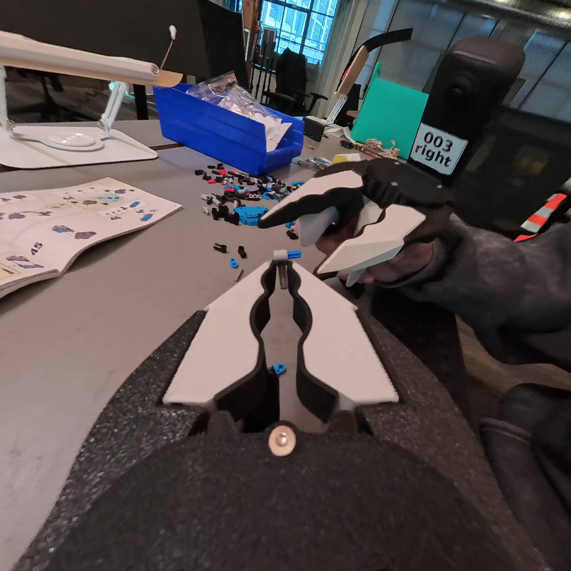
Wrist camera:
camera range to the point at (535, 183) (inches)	39.7
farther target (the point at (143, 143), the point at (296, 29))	point at (296, 29)
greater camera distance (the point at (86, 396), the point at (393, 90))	point at (393, 90)
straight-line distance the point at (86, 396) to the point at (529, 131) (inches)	63.9
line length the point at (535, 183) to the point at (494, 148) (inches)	9.5
